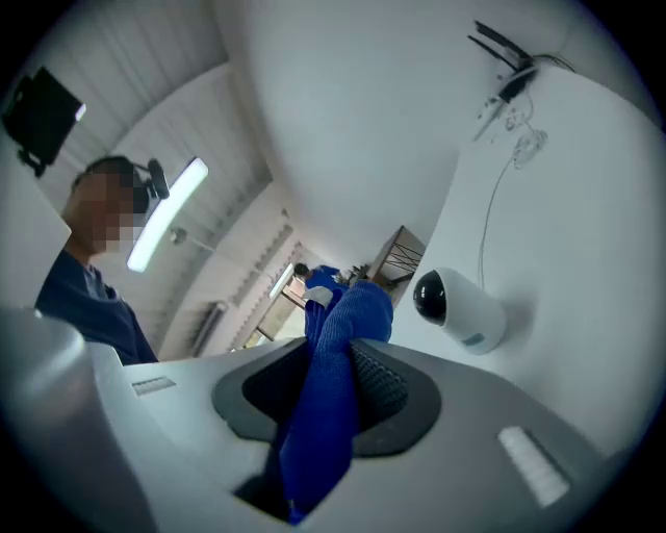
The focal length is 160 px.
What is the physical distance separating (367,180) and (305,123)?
72.5 centimetres

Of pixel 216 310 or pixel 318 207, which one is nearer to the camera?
pixel 318 207

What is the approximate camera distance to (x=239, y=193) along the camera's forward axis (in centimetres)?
202.5

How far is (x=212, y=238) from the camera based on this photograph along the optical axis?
1.967 metres

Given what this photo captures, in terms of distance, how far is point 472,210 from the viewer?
0.299 metres

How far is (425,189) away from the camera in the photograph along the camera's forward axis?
99.6 centimetres

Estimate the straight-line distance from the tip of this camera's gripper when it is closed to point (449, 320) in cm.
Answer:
12.1

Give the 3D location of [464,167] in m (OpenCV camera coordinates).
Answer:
(0.537, -0.391, 0.466)

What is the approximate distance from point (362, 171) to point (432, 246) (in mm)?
1044

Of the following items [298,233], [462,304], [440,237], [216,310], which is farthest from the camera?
[298,233]

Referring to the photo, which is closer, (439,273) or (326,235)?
(439,273)

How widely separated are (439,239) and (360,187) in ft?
3.841

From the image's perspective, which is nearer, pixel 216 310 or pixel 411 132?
pixel 411 132

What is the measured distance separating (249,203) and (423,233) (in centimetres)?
234.1

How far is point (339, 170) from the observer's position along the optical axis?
1.347 metres

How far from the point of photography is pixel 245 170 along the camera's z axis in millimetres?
1838

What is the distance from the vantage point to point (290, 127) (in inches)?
45.17

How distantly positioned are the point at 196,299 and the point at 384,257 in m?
3.088

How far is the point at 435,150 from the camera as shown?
0.708 metres

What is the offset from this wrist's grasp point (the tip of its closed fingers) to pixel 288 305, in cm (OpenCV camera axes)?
(-116.1, 108.2, 391.3)

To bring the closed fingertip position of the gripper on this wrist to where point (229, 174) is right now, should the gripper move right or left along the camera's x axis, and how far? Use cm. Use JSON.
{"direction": "left", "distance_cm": 133.4}

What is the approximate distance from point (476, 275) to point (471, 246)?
8.1 centimetres

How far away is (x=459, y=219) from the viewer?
1.161 feet

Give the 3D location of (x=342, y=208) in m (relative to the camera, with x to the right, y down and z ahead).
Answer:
(0.128, -0.680, 1.901)

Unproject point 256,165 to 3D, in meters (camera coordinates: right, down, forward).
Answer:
(-1.111, -1.432, 1.945)

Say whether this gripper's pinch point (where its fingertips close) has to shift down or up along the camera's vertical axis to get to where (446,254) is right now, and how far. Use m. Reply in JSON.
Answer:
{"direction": "up", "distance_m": 0.074}

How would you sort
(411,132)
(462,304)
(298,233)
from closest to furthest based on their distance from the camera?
(462,304), (411,132), (298,233)
